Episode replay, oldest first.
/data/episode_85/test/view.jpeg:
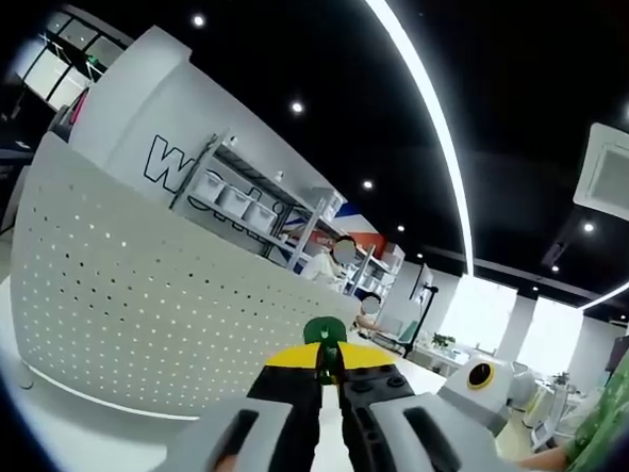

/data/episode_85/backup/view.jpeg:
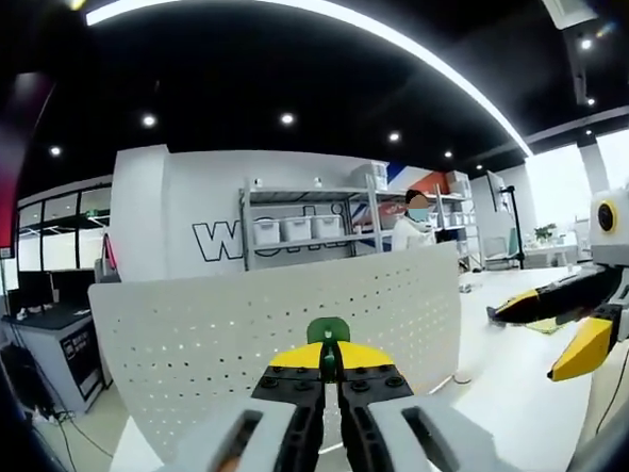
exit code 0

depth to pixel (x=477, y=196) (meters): 4.74
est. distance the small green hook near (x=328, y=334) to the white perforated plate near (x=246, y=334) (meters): 0.19
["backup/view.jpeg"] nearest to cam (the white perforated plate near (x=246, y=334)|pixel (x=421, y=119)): white perforated plate near (x=246, y=334)
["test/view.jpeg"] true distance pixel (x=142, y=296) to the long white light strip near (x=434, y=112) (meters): 1.91
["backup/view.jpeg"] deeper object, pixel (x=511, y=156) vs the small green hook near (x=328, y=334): pixel (x=511, y=156)
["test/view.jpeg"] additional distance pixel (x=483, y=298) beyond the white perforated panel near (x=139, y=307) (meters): 4.16
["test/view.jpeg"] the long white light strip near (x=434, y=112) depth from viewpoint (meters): 1.36
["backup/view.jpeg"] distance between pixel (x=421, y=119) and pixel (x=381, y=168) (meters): 1.14
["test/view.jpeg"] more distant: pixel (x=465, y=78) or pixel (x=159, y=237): pixel (x=465, y=78)
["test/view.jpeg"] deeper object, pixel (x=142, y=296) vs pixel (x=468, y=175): pixel (x=468, y=175)
